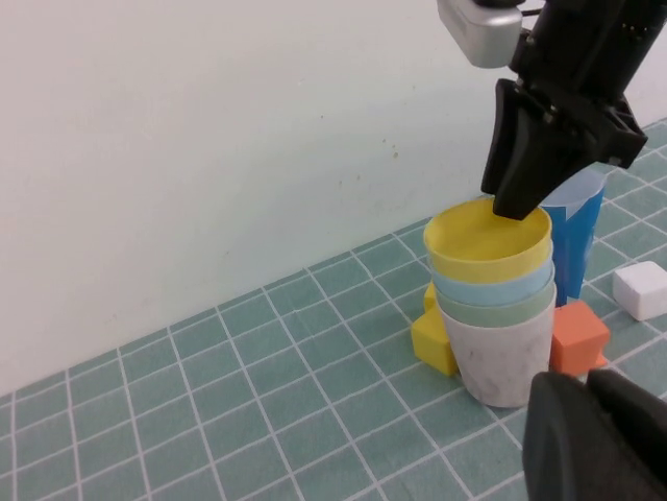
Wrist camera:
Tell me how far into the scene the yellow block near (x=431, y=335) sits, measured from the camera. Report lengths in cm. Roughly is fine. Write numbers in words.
forty-nine centimetres
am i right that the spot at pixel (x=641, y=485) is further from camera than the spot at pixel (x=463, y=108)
no
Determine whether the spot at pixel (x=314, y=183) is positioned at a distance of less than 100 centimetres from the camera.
yes
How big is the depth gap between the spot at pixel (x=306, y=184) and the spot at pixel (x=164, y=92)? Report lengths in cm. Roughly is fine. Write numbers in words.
ten centimetres
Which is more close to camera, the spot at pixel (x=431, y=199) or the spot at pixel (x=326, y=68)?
the spot at pixel (x=326, y=68)
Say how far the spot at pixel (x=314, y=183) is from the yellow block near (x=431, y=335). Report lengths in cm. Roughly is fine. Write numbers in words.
twenty-one centimetres
